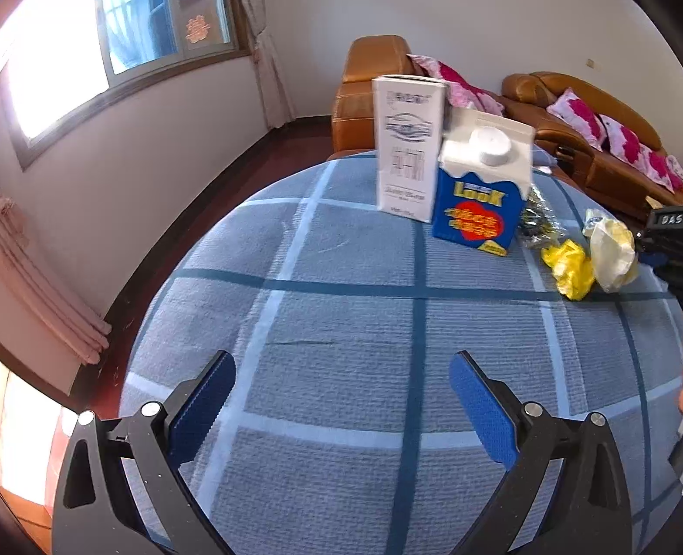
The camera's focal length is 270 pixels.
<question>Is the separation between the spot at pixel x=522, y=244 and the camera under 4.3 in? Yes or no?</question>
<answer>no</answer>
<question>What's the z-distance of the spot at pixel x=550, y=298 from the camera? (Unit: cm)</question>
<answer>17.0</answer>
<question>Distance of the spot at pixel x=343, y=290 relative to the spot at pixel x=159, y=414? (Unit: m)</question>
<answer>0.151</answer>
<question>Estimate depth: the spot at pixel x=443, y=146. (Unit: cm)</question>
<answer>17.3</answer>
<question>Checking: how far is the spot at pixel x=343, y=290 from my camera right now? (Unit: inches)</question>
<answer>7.7</answer>
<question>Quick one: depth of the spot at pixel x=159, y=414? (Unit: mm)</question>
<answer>59</answer>
